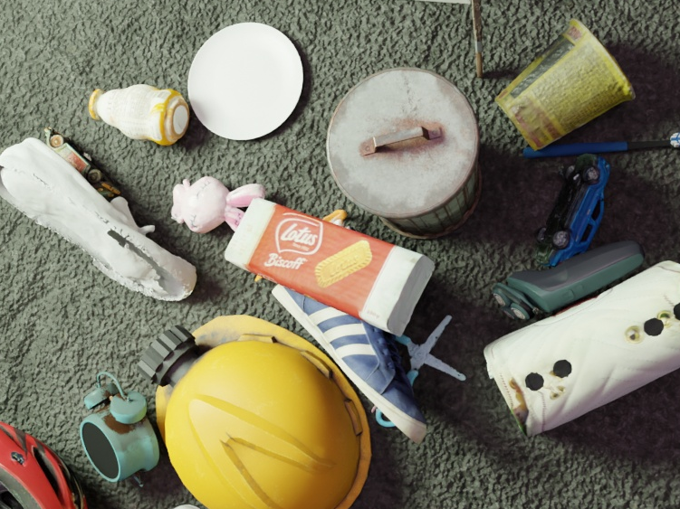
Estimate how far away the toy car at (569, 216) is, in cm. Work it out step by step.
Opposite edges: (599, 155), (554, 265)
True span across the line of sight ≈ 11.9 cm
Span in the image = √((599 − 554)² + (265 − 155)²) = 119 px
Focal length ≈ 830 px
Depth = focal length × true span / span in the image = 830 × 11.9 / 119 = 83.0 cm
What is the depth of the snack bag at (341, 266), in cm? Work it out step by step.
Opposite edges: (240, 222), (418, 299)
True span across the line of sight ≈ 18.9 cm
Span in the image = √((418 − 240)² + (299 − 222)²) = 194 px
Depth = focal length × true span / span in the image = 830 × 18.9 / 194 = 80.9 cm
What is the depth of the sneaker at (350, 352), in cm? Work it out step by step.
Opposite edges: (284, 286), (413, 440)
True span across the line of sight ≈ 20.0 cm
Span in the image = √((413 − 284)² + (440 − 286)²) = 201 px
Depth = focal length × true span / span in the image = 830 × 20.0 / 201 = 82.6 cm
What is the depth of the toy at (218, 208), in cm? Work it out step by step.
Opposite edges: (175, 185), (264, 198)
True span across the line of sight ≈ 9.9 cm
Span in the image = √((264 − 175)² + (198 − 185)²) = 90 px
Depth = focal length × true span / span in the image = 830 × 9.9 / 90 = 91.3 cm
